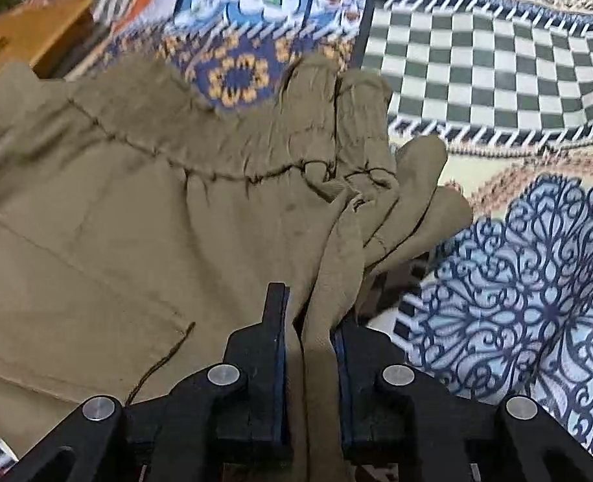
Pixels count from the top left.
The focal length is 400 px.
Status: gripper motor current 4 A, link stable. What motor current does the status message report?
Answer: The reported gripper motor current is 4 A.
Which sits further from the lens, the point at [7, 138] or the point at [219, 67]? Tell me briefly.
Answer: the point at [219, 67]
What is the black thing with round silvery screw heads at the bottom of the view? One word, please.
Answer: Gripper
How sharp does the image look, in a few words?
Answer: Somewhat soft, but clear enough
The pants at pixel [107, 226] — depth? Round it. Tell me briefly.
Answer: Close to 7 in.
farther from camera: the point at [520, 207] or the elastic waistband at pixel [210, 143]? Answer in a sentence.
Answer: That would be the elastic waistband at pixel [210, 143].
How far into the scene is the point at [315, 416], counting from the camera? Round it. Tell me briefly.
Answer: Close to 4 in.
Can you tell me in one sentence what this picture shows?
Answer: A black two-fingered gripper is pinching a brownish-green garment with a gathered band, which lies on a cloth with blue, white and checkered patterns.
